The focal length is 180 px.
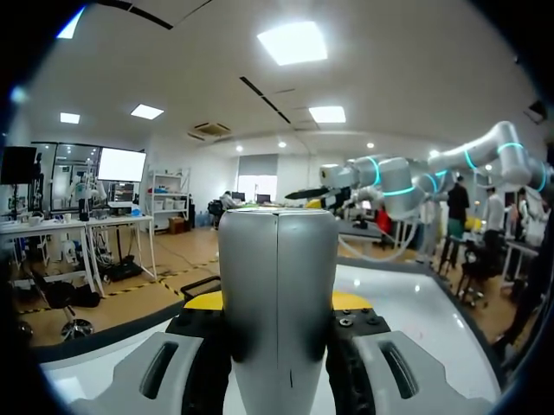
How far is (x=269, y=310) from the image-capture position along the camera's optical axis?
0.066 meters

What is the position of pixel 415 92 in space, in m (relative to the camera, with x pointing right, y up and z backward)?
(1.874, 1.687, -1.597)

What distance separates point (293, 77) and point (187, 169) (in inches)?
155.99

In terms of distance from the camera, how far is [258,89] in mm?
2271

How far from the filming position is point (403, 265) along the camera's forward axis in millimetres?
618

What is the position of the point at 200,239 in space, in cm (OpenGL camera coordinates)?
(-175.0, -56.5, -368.0)

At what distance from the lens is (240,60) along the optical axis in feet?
5.175

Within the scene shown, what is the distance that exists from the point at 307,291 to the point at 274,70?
2541 millimetres

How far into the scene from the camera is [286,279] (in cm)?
6.6

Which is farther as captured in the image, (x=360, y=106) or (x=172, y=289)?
(x=360, y=106)

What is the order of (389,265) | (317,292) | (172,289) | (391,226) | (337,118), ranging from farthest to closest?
(391,226), (337,118), (172,289), (389,265), (317,292)

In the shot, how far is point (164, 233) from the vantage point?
3813 millimetres

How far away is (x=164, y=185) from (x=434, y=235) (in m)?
5.610

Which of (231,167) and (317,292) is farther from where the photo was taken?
(231,167)

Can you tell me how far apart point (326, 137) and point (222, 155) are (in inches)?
133.29

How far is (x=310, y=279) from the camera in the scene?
6.8 cm

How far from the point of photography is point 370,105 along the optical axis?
236.6cm

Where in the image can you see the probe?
(277, 295)
